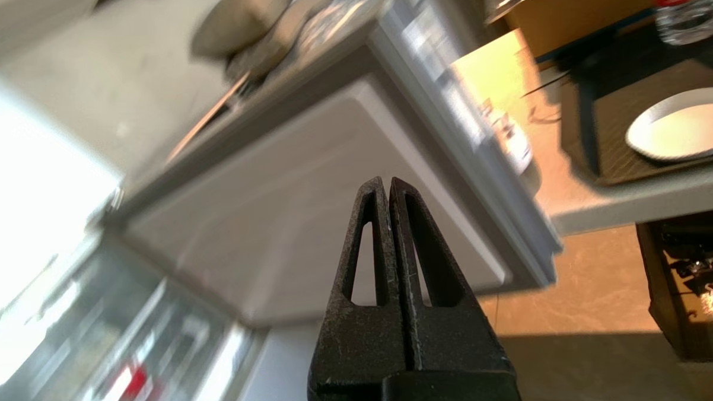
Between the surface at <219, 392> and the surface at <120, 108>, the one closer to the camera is the surface at <219, 392>.
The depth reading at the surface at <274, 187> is 44.0 centimetres.
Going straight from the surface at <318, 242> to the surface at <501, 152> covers 24.3 centimetres.
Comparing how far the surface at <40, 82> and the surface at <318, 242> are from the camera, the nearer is the surface at <318, 242>.
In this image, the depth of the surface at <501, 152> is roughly 40.4 centimetres.
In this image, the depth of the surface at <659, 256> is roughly 109.9 centimetres.
